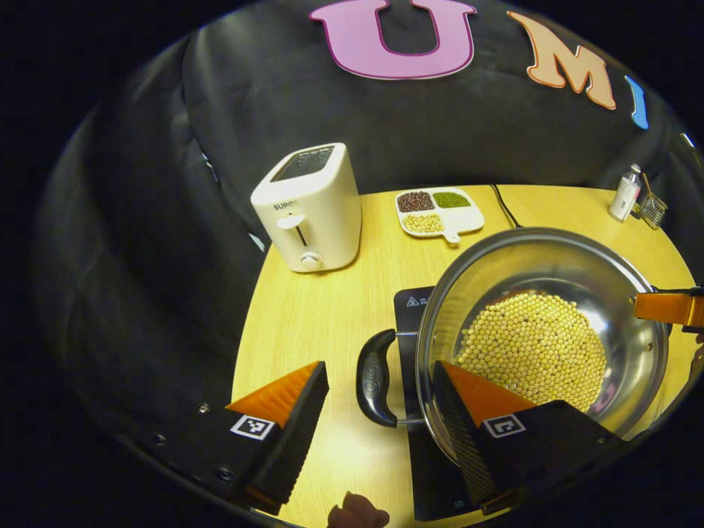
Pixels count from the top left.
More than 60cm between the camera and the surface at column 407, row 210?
No

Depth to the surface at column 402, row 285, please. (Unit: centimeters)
32cm

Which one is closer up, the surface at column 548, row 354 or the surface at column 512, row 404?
The surface at column 512, row 404

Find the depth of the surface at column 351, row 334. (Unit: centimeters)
28cm

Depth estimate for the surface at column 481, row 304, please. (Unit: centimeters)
20cm

